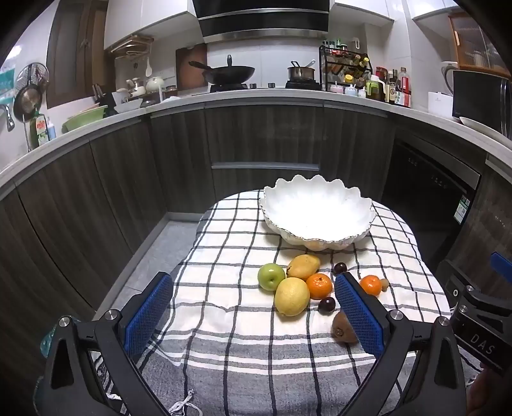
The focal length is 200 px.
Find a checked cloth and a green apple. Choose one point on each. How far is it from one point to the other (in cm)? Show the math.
Checked cloth: at (243, 352), depth ≈ 23.8 cm
Green apple: at (271, 276), depth ≈ 31.5 cm
Offset across the image ≈ 10.9 cm
Depth offset = 31.5 - 23.8 = 7.7 cm
Distance = √(offset across the image² + depth offset²) = √(10.9² + 7.7²) = 13.3 cm
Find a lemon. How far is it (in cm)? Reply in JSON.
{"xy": [292, 296], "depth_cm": 26.9}
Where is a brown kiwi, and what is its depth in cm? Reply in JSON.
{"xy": [343, 328], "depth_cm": 22.2}
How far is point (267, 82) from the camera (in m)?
1.209
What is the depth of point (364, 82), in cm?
86.2
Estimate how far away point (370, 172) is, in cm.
93.9
